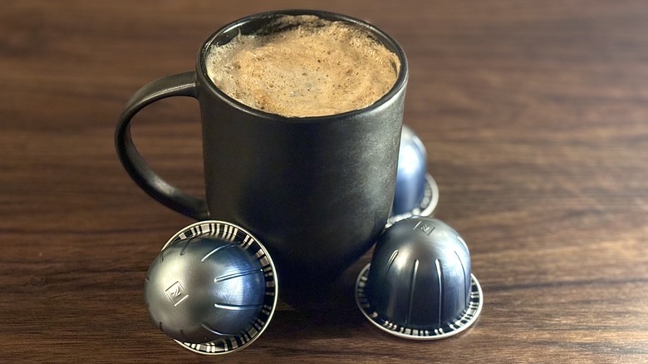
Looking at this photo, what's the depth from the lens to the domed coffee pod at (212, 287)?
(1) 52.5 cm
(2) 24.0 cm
1
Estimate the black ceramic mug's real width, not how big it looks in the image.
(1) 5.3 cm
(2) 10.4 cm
2
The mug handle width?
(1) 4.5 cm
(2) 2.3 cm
1
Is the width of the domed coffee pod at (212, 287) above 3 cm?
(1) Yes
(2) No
1
